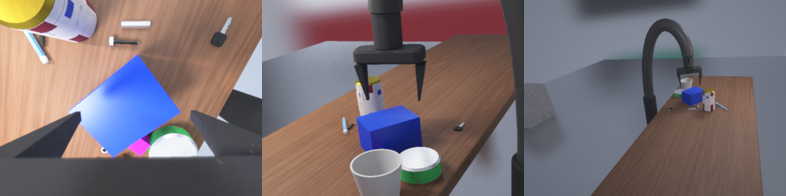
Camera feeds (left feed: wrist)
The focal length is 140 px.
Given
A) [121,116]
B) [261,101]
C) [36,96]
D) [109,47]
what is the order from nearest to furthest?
[121,116]
[109,47]
[36,96]
[261,101]

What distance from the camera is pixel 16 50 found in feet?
0.757

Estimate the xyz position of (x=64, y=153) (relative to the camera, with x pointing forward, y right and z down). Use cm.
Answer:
(28.8, -13.7, 11.5)

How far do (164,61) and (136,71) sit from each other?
0.088 m

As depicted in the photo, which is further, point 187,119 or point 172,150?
point 187,119

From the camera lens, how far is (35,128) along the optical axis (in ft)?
0.896

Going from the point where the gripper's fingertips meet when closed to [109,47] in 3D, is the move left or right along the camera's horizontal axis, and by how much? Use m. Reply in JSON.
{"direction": "left", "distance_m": 0.040}

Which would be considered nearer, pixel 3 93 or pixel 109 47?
pixel 109 47

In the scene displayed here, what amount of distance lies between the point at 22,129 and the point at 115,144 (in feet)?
0.684

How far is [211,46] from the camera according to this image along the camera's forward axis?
0.220m

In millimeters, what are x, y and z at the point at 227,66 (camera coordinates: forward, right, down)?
(228, 158, -52)

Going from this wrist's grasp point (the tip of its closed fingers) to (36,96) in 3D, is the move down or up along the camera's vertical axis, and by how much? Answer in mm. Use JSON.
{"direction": "up", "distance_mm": 21}

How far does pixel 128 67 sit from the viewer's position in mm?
161

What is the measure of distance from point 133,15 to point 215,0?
120 mm

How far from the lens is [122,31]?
0.713 ft

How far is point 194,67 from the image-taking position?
0.231 metres

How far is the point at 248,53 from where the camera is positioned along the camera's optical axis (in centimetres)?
22.2

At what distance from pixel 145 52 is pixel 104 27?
0.244 ft

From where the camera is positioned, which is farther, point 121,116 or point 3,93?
point 3,93

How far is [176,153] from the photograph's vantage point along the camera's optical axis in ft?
0.784

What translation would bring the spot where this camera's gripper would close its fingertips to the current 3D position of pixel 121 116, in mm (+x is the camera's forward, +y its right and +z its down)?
(39, -17, 6)

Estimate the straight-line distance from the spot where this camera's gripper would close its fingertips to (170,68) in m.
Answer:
0.129

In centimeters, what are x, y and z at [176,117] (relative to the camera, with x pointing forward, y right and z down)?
(25.7, 8.3, 3.6)

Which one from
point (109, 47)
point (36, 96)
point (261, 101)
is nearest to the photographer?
point (109, 47)

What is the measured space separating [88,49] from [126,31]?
2.66 inches

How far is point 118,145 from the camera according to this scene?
0.192 meters

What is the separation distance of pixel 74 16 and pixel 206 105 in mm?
239
